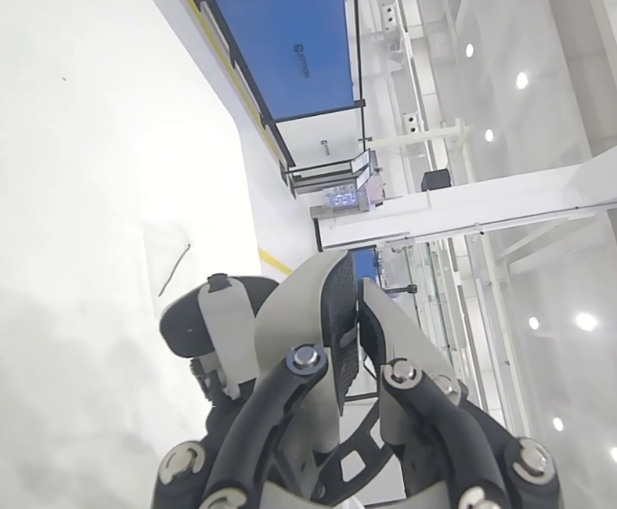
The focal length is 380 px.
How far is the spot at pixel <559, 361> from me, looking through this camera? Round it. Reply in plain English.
Approximately 134 in.
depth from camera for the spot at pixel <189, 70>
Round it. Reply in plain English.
Estimated at 22 in.
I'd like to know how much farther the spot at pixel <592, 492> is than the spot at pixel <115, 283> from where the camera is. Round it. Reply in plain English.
Something like 106 in.
